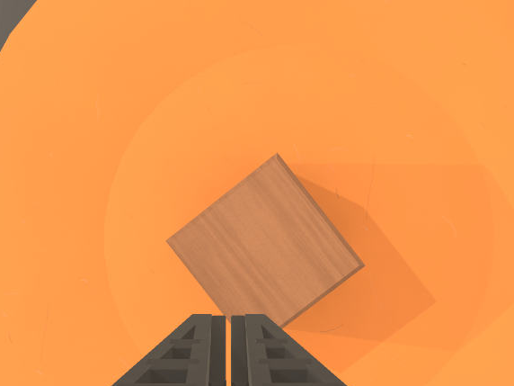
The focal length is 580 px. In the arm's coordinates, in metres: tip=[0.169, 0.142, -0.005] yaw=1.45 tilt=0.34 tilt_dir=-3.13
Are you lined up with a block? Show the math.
Block: pixel (265, 247)
Where the gripper would land: (240, 285)
Error right in the picture ~ 0.008 m
Error up in the picture ~ 0.011 m
Picture right, in the arm's axes = (cos(yaw), sin(yaw)) = (cos(1.45), sin(1.45)) = (0.121, 0.993)
Picture up, in the arm's axes = (-sin(yaw), cos(yaw)) = (-0.993, 0.121)
Move = error right * picture right + error up * picture up = 0.008 * (0.121, 0.993) + 0.011 * (-0.993, 0.121) = (-0.010, 0.009) m
Target = tip + move = (0.169, 0.142) + (-0.010, 0.009) = (0.159, 0.151) m
Distance to move = sqrt((-0.010)**2 + 0.009**2) = 0.013 m
Lined up (within 0.02 m)? 0.013 < 0.02, so yes
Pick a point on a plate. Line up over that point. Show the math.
Plate: pixel (198, 116)
Where the gripper would land: (240, 285)
Error right in the picture ~ -0.016 m
Error up in the picture ~ 0.056 m
Picture right, in the arm's axes = (cos(yaw), sin(yaw)) = (cos(1.45), sin(1.45)) = (0.121, 0.993)
Picture up, in the arm's axes = (-sin(yaw), cos(yaw)) = (-0.993, 0.121)
Move = error right * picture right + error up * picture up = -0.016 * (0.121, 0.993) + 0.056 * (-0.993, 0.121) = (-0.058, -0.009) m
Target = tip + move = (0.169, 0.142) + (-0.058, -0.009) = (0.111, 0.133) m
Distance to move = sqrt((-0.058)**2 + (-0.009)**2) = 0.059 m
Lined up already (within 0.02 m)? 0.059 >= 0.02, so no
